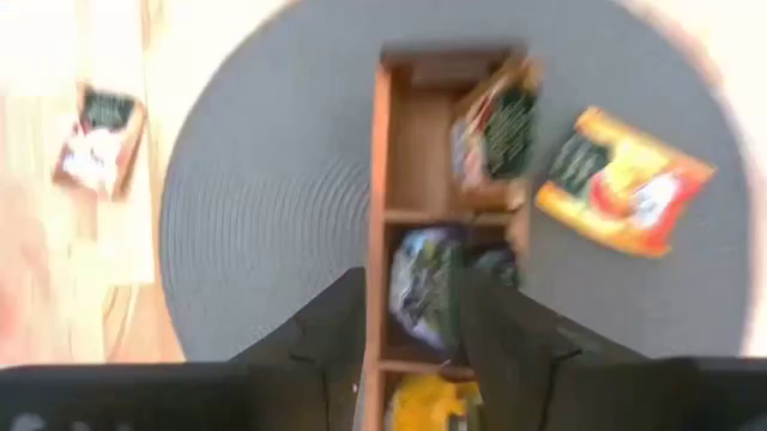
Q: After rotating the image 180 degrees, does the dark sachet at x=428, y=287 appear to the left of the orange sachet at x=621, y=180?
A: no
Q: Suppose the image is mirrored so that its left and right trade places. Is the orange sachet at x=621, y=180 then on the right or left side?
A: left
